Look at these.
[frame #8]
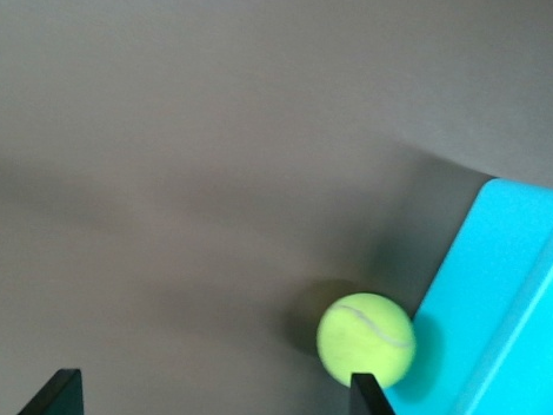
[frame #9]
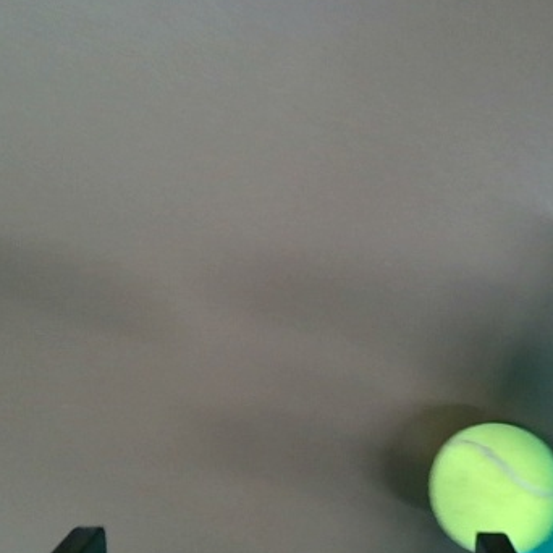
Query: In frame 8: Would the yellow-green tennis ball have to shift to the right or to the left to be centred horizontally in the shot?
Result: left
